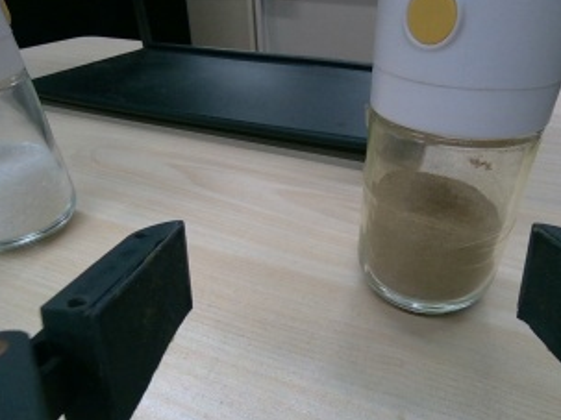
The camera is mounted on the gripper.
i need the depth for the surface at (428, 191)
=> About 12.9 centimeters.
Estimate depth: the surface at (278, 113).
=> Somewhere near 34.0 centimeters.
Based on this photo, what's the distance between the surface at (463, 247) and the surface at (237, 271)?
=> Approximately 10.3 centimeters.
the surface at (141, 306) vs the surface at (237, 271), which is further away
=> The surface at (237, 271) is farther.
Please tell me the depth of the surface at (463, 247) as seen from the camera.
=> 13.8 centimeters from the camera.
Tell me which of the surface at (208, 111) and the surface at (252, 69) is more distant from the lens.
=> It's the surface at (252, 69).
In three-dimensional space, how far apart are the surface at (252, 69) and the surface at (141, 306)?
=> ~41.9 centimeters
